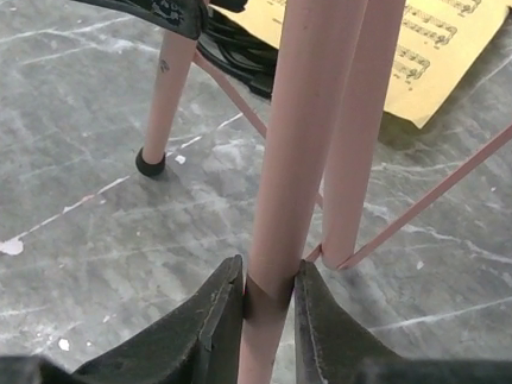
Q1. What distance separates the tube seen at (303, 104) from the camera? I need it in centimeters.
A1. 9.9

Q2. Tell me the sideways offset of the tube seen at (303, 104) relative to the end effector. I need it in centimeters. Use signs: + is right.
A2. 0.9

